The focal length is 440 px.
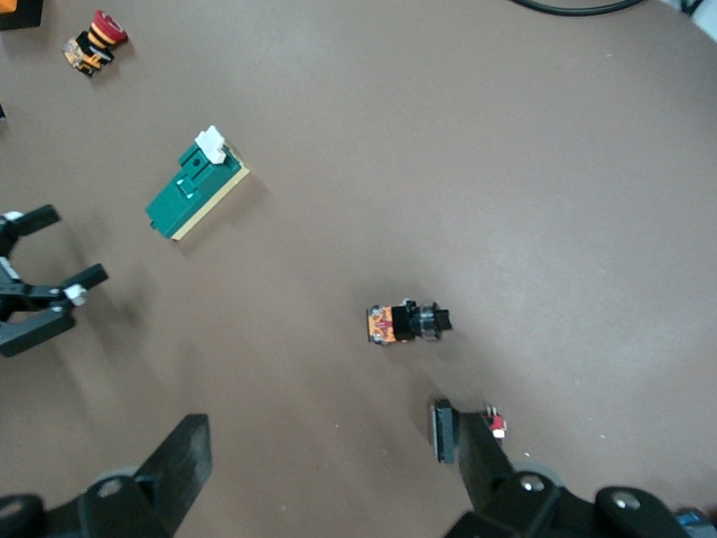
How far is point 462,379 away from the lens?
1.349 feet

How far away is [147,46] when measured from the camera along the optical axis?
1.796 feet

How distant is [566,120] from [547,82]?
43mm

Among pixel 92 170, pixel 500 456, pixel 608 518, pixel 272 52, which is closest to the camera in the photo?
pixel 608 518

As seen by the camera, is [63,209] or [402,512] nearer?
[402,512]

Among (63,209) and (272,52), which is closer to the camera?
(272,52)

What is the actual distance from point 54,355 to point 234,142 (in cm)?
35.5

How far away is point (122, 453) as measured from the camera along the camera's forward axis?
0.504 meters

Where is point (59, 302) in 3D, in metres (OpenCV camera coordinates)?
(-0.307, 0.032, 0.437)

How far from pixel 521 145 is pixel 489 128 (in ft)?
0.117

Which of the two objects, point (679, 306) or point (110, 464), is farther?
point (110, 464)

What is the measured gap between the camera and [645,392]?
37.1 centimetres

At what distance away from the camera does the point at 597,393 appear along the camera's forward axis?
0.380 meters

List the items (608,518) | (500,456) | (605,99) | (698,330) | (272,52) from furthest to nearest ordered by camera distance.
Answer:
(272,52), (605,99), (698,330), (500,456), (608,518)

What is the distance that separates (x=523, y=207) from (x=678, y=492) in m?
0.273

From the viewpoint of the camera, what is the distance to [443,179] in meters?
0.433

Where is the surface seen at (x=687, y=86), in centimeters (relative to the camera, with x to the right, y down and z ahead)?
(29.0, -16.4, 38.3)

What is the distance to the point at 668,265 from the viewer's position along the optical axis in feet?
1.229

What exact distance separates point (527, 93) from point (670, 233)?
0.599 ft

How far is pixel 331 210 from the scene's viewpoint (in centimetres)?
46.2

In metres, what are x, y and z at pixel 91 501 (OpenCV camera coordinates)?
(-0.064, 0.055, 0.102)

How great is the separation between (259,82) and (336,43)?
0.325 feet

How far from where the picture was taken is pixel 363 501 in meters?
0.425
